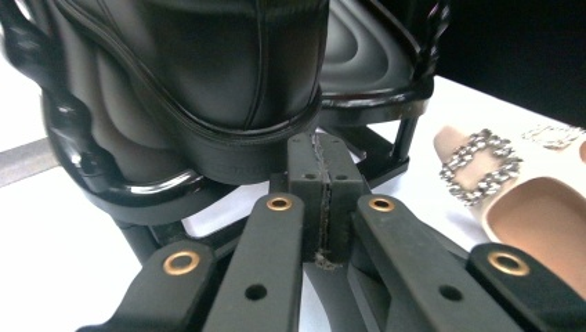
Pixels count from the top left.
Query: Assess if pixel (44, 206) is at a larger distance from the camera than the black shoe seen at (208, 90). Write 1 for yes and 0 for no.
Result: 1
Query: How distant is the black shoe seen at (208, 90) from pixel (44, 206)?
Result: about 25.7 cm
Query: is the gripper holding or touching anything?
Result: maybe touching a black shoe
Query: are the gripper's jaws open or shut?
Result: shut, or very nearly
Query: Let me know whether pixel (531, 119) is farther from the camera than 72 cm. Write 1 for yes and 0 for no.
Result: 0
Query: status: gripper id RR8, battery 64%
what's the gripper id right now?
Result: the gripper id is RR8.
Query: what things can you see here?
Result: there are chunky black shoes or boots, pale shoes with sparkly buckles, a white surface and the dark gripper jaws.
